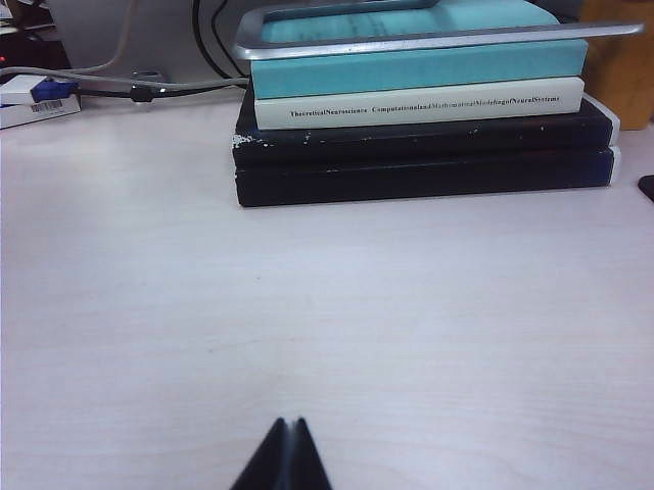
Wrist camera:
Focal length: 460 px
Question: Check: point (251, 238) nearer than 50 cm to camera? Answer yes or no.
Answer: yes

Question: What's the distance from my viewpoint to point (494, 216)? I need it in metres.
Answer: Maybe 0.342 m.

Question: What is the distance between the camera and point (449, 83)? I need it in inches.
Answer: I'd estimate 14.1 in.

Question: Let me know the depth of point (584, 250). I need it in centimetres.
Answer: Approximately 30.7 cm.

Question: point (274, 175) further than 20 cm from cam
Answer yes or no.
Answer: yes

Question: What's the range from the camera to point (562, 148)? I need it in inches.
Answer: Depth: 14.0 in.

